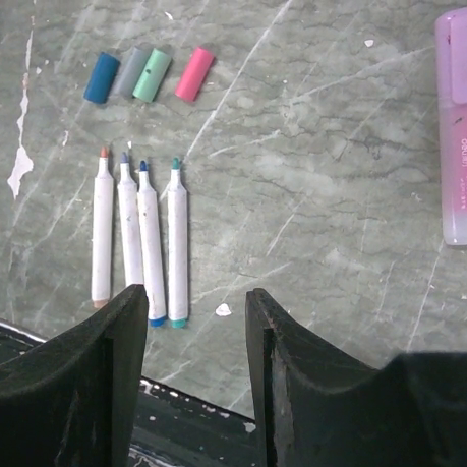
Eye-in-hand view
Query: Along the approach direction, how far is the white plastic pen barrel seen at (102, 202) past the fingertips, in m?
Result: It's 0.129 metres.
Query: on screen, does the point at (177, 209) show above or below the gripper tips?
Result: The point at (177, 209) appears above the gripper tips in the 2D image.
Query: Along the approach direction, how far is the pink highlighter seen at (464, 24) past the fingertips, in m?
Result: It's 0.131 metres.
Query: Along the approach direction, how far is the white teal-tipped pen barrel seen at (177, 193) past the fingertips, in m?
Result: It's 0.121 metres.
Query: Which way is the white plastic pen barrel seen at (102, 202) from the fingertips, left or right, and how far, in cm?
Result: Around 6.9 centimetres left.
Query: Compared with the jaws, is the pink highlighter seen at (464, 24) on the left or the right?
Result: The pink highlighter seen at (464, 24)? right.
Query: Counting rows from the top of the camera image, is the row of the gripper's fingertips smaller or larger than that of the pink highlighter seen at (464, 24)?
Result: The row number is larger for the gripper's fingertips.
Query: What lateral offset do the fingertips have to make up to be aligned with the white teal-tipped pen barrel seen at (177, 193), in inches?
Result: Around 0.7 inches left.
